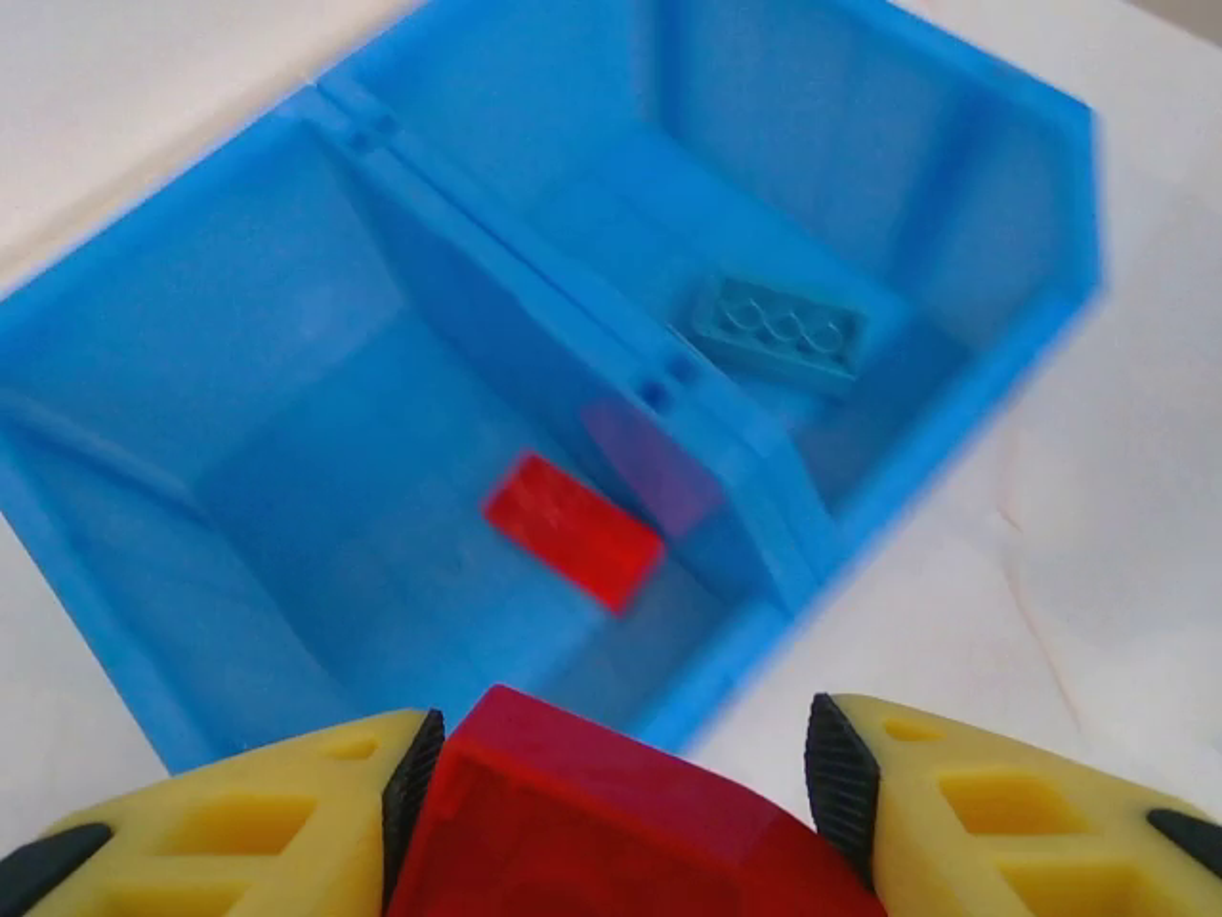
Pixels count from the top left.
### To place the shallow translucent blue plastic bin located at column 464, row 258 at the small bright red plastic brick located at column 545, row 511, would a person move it down or up in the picture?
down

### Quick one: the small bright red plastic brick located at column 545, row 511 wider than 1 cm? Yes or no?
yes

